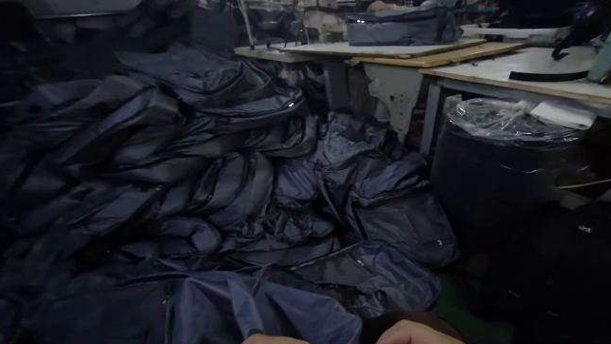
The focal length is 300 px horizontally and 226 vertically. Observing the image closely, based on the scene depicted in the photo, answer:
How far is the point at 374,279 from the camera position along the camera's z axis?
77.8 cm

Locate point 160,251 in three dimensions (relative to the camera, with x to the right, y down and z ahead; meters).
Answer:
(-0.522, 0.389, 1.153)

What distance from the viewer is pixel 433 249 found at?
1017 millimetres

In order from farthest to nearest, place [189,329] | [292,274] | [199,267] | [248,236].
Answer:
[248,236] > [199,267] > [292,274] > [189,329]

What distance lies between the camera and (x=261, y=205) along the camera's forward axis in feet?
3.79

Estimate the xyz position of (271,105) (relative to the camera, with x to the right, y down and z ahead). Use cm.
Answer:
(-11.8, -33.2, 134.7)

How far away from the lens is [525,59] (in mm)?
1095

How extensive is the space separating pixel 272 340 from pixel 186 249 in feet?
3.52

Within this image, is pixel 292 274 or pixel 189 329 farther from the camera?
pixel 292 274

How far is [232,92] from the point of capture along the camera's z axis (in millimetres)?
1382

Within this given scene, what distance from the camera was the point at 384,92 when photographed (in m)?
1.33

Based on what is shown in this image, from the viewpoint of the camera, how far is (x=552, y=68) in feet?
3.20

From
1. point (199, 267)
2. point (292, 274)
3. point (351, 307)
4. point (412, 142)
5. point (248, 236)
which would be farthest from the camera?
point (412, 142)

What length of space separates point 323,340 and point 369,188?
960 mm

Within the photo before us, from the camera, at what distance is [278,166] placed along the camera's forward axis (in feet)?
4.43

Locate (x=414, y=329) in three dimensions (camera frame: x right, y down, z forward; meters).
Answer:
(0.082, 0.160, 0.195)

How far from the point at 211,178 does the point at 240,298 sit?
996 millimetres

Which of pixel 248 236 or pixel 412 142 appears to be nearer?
pixel 248 236

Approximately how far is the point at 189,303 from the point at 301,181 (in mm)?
949

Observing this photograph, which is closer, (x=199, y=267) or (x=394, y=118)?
(x=199, y=267)

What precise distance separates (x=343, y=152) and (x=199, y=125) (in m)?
0.52

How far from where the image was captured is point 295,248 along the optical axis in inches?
44.36

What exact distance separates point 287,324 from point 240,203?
0.91 metres
